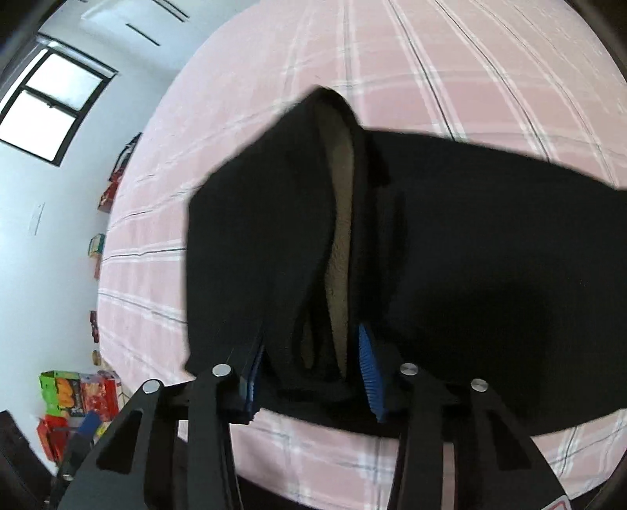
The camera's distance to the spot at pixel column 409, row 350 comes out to 0.12 m.
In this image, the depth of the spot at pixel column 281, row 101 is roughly 0.24 m.
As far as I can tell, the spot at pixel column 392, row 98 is 0.17 m from the camera.
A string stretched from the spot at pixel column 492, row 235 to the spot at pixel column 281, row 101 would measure 0.26 m.
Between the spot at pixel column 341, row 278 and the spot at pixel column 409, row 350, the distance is 0.06 m.
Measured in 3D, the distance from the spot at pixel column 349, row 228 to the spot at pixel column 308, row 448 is 0.16 m.
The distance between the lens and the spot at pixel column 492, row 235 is 0.11 m.
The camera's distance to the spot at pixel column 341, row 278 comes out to 0.13 m.
